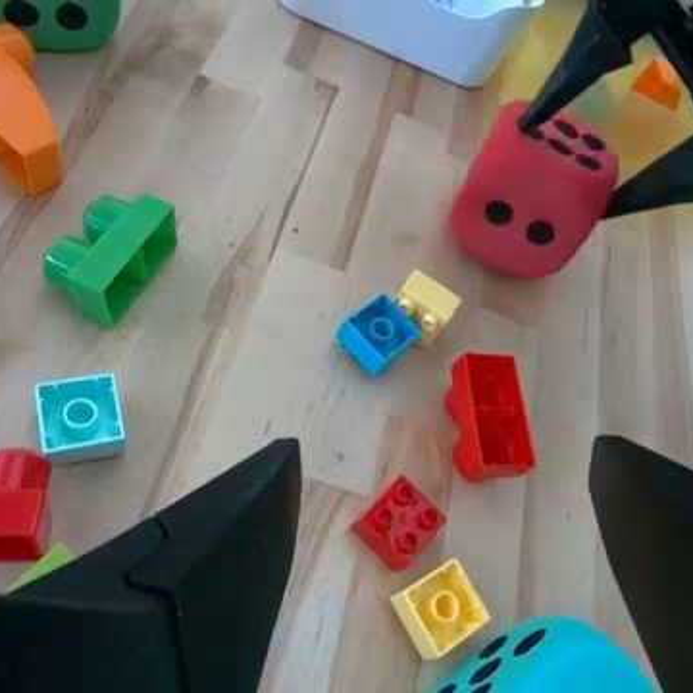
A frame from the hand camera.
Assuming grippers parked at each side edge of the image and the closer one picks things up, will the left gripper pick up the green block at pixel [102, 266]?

yes

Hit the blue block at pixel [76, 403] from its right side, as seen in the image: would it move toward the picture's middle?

no

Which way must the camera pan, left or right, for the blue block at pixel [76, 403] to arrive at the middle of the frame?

left

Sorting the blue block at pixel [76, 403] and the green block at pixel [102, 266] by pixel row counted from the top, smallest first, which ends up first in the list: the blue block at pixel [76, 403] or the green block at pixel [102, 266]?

the green block

